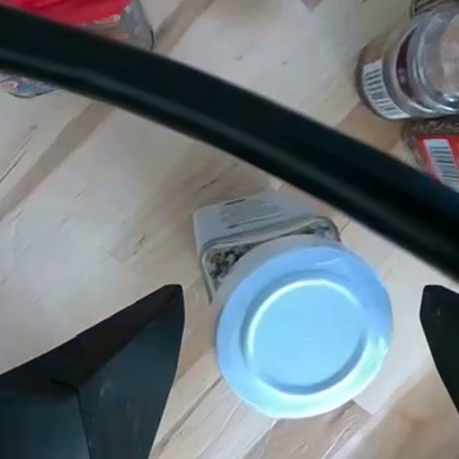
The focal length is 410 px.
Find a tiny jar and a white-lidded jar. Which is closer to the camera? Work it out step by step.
Tiny jar: at (435, 65), depth ≈ 14.5 cm
White-lidded jar: at (300, 297), depth ≈ 9.7 cm
Compare the depths: 9.7 < 14.5
Answer: white-lidded jar
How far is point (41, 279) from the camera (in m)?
0.188
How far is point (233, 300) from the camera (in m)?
0.094
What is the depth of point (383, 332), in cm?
10.4
